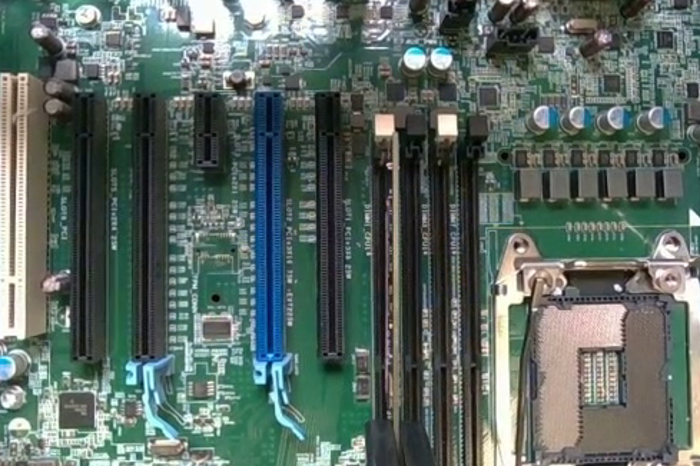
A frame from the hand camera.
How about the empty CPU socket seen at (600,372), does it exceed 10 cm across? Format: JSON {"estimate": false}
